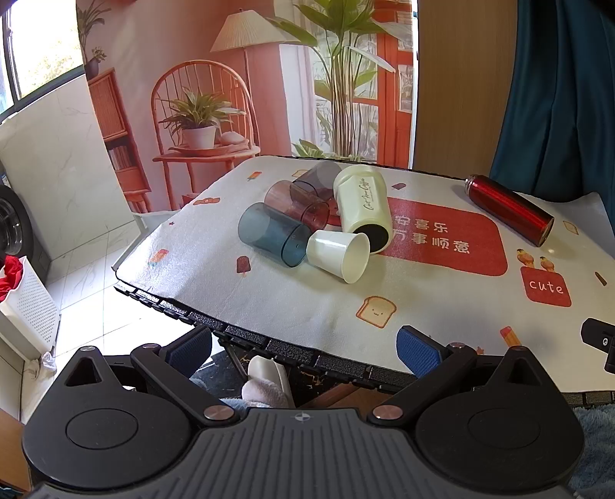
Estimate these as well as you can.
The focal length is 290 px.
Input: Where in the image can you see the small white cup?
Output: (340,255)
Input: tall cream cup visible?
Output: yep
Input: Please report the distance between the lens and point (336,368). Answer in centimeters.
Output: ~28.8 cm
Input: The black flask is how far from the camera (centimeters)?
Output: not visible
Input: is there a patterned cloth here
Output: yep
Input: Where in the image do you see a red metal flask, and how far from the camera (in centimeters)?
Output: (509,209), 41.7 cm
